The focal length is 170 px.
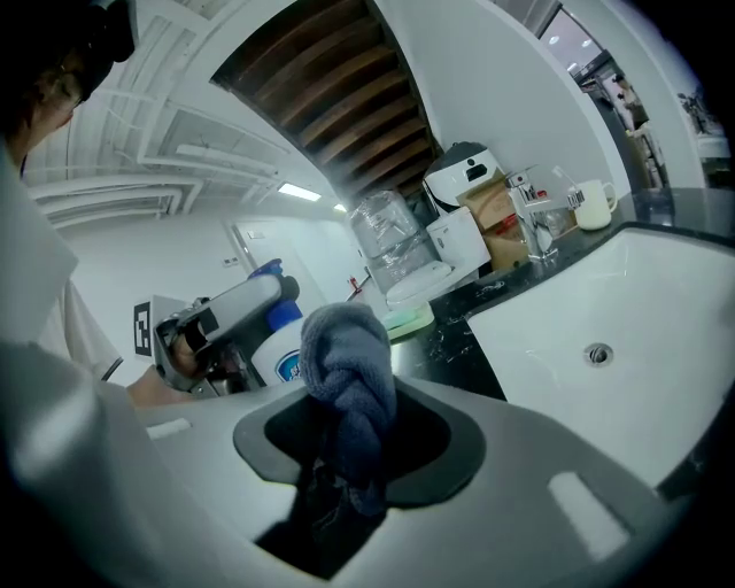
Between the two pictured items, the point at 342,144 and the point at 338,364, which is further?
the point at 342,144

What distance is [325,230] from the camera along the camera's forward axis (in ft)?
12.966

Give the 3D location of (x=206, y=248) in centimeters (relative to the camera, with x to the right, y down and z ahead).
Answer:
(-172.1, -43.9, 146.8)

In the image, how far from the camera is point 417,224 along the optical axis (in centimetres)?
124.7

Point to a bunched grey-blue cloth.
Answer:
[343, 363]

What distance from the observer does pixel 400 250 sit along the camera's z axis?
129.7 centimetres

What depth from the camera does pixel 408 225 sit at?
1.234m

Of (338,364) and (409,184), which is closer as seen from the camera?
(338,364)

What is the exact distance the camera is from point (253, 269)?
192.1 cm

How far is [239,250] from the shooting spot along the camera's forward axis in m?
1.838

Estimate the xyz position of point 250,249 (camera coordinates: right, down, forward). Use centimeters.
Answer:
(-146.1, -50.4, 196.7)

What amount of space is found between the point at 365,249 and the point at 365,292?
2.858 meters

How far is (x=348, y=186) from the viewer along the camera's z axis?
1.975m

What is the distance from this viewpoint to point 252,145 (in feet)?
4.651

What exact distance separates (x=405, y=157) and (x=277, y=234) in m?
2.128

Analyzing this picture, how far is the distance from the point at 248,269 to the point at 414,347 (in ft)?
7.267

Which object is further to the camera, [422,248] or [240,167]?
[240,167]

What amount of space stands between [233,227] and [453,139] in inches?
106.82
